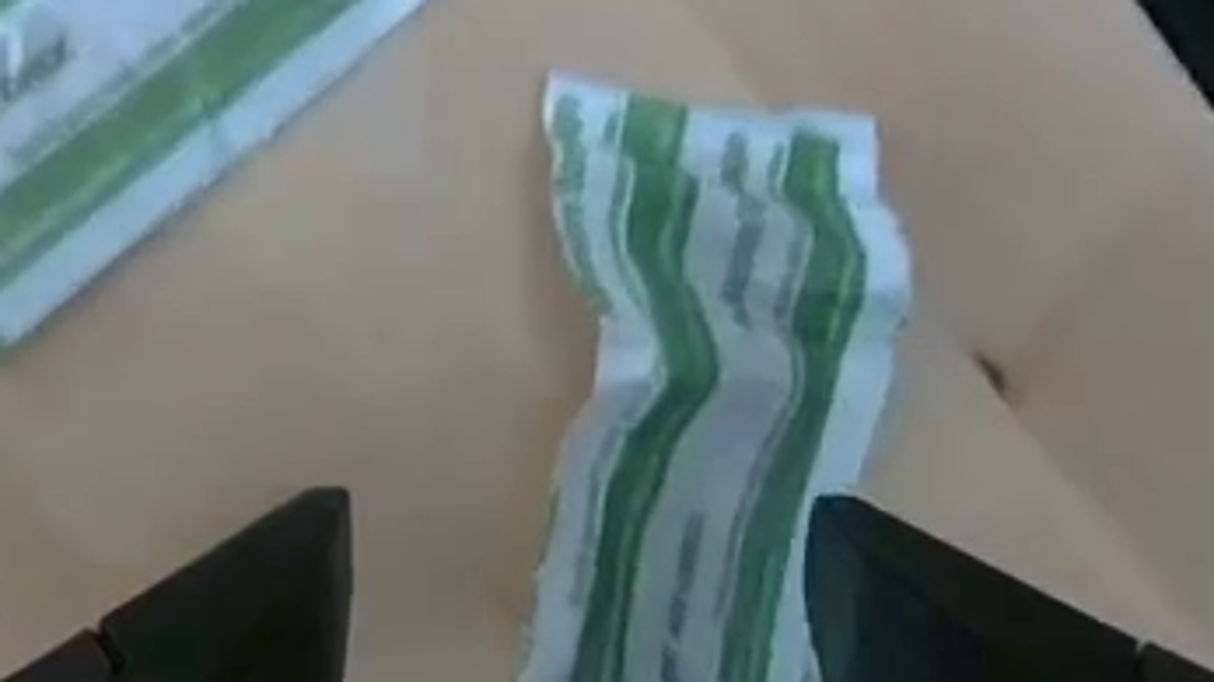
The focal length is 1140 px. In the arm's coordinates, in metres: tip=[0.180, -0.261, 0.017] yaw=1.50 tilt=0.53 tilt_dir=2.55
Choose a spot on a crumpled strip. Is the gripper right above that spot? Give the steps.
Crumpled strip: at (711, 428)
Spot straight below the gripper: (555, 556)
Error right in the image: about 0.017 m
Error up in the image: about 0.014 m
Image right, in the arm's axes = (cos(yaw), sin(yaw)) = (cos(1.50), sin(1.50)) = (0.071, 0.997)
Image up, in the arm's axes = (-sin(yaw), cos(yaw)) = (-0.997, 0.071)
Move = error right * image right + error up * image up = 0.017 * (0.071, 0.997) + 0.014 * (-0.997, 0.071) = (-0.013, 0.018) m
New position = tip + move = (0.180, -0.261) + (-0.013, 0.018) = (0.167, -0.243) m
Length of the move = sqrt((-0.013)^2 + 0.018^2) = 0.022 m
Lined up (within 0.02 m)? 0.022 >= 0.02, so no
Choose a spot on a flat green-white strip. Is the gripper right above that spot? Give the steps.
Flat green-white strip: at (113, 36)
Spot straight below the gripper: (555, 556)
Error right in the image: about -0.046 m
Error up in the image: about 0.051 m
Image right, in the arm's axes = (cos(yaw), sin(yaw)) = (cos(1.50), sin(1.50)) = (0.071, 0.997)
Image up, in the arm's axes = (-sin(yaw), cos(yaw)) = (-0.997, 0.071)
Move = error right * image right + error up * image up = -0.046 * (0.071, 0.997) + 0.051 * (-0.997, 0.071) = (-0.054, -0.042) m
New position = tip + move = (0.180, -0.261) + (-0.054, -0.042) = (0.126, -0.303) m
Length of the move = sqrt((-0.054)^2 + (-0.042)^2) = 0.068 m
Lined up (within 0.02 m)? 0.068 >= 0.02, so no
